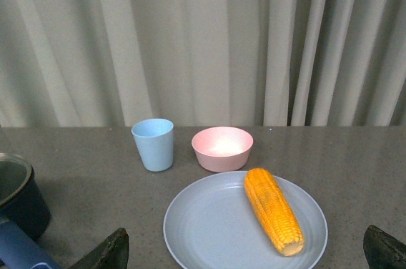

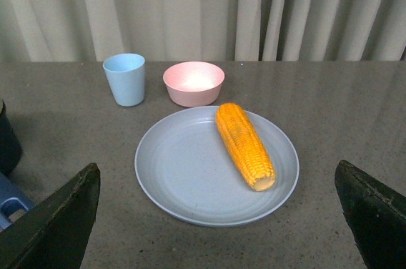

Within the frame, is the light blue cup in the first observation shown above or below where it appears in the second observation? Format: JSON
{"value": "below"}

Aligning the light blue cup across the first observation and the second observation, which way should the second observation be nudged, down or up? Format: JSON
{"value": "down"}

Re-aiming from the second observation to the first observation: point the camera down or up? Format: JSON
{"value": "up"}

